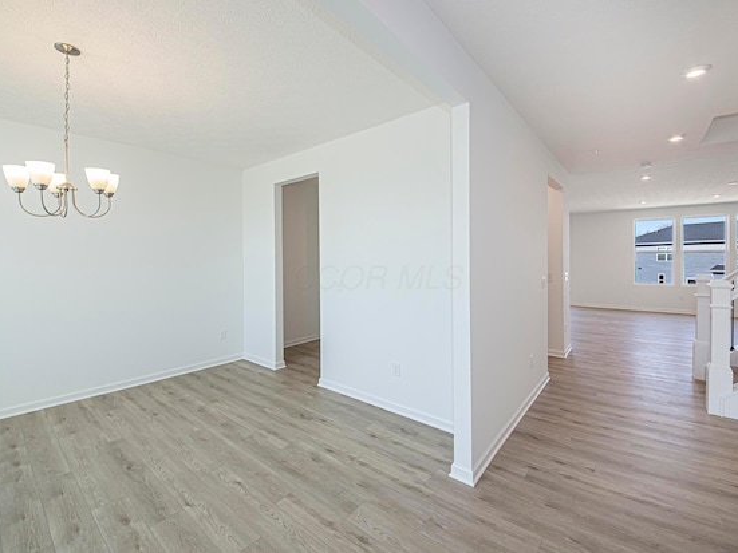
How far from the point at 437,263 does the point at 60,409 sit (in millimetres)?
3868

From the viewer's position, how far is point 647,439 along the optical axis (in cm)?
261

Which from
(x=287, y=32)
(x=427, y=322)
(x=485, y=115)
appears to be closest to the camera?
(x=287, y=32)

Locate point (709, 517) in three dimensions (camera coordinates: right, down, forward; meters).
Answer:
(1.85, 1.31, 1.81)

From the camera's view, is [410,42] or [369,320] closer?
[410,42]

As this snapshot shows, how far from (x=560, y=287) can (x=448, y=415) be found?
9.58ft

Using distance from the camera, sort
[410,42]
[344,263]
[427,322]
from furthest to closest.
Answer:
[344,263], [427,322], [410,42]

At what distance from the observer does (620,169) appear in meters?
4.70

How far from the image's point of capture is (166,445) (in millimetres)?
2695

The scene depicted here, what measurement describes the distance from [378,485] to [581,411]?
2.14 metres

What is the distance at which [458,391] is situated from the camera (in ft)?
7.22

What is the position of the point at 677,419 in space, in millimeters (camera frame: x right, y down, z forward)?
(2694, 1250, 2915)

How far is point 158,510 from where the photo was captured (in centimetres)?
201

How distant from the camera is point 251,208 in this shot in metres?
4.80

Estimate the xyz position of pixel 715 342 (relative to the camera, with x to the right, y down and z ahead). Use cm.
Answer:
(313, 59, 300)

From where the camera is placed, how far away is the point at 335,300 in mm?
3738

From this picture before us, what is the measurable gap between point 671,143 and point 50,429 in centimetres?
660

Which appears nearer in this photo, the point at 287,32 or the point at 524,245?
the point at 287,32

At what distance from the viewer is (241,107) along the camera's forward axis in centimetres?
289

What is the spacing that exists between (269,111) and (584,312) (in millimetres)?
8963

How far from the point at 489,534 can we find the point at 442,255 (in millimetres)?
1869

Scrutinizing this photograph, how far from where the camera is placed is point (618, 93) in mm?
2498

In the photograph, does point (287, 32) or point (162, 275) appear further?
point (162, 275)
